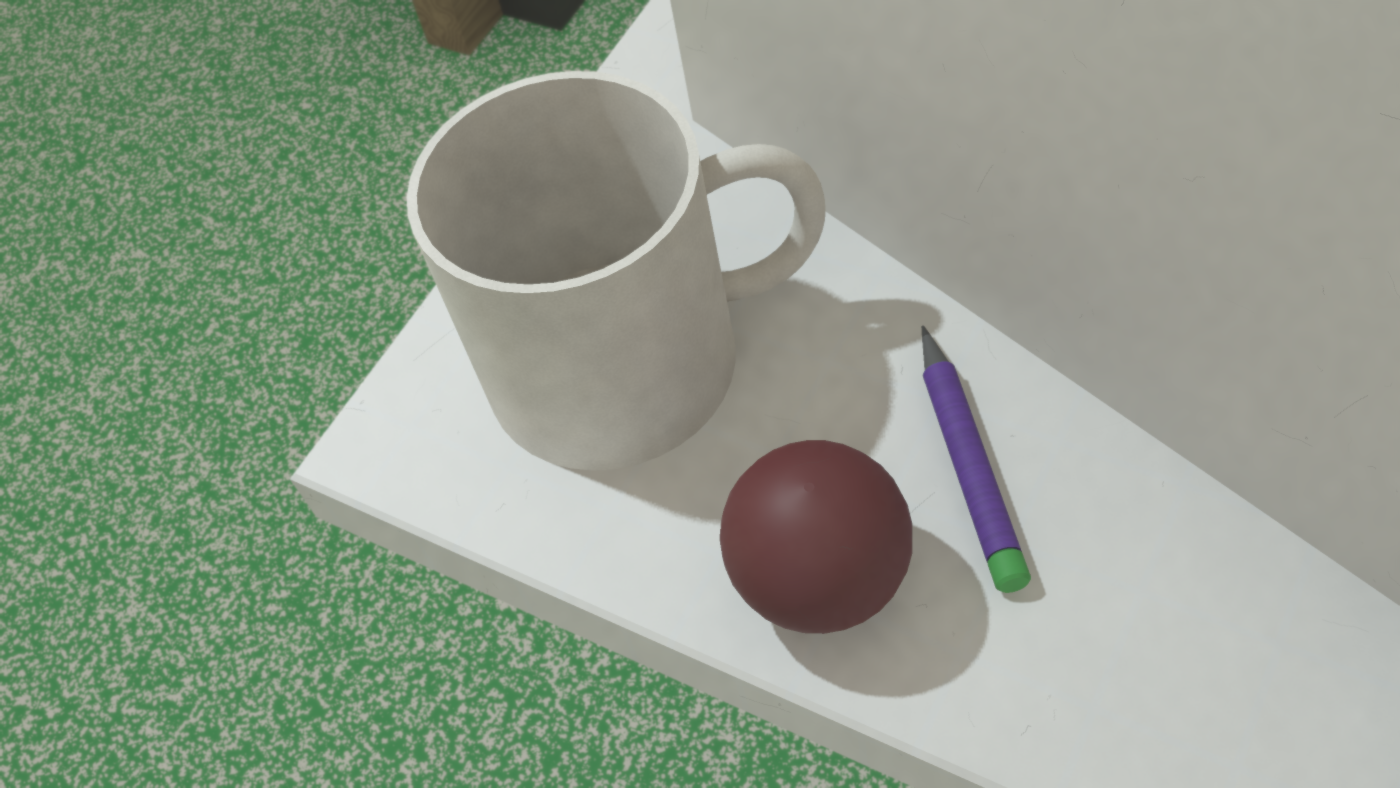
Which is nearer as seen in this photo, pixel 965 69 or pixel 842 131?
pixel 965 69

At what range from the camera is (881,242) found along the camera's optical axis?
0.509 m

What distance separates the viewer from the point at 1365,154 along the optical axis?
0.318m

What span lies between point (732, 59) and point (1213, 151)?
7.82 inches

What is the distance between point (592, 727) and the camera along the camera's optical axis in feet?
3.815

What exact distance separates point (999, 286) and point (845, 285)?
0.194ft

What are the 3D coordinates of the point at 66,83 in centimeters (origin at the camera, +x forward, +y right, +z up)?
(170.0, -73.7, 36.1)

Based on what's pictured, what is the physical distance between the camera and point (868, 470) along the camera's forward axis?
40.6 centimetres

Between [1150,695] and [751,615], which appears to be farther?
[751,615]

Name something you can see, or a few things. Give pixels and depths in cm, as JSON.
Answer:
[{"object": "pen", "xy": [973, 470], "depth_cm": 44.5}]

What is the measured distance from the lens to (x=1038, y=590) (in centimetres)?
43.2

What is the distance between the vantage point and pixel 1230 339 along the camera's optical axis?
39.5 centimetres

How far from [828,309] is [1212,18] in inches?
7.74

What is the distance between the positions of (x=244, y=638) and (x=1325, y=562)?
1.017 meters

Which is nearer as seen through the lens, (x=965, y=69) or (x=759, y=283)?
(x=965, y=69)

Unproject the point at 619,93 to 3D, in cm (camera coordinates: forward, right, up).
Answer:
(44.6, -2.5, 9.2)

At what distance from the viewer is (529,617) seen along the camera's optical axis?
122.6 cm

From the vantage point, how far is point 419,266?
4.808 feet
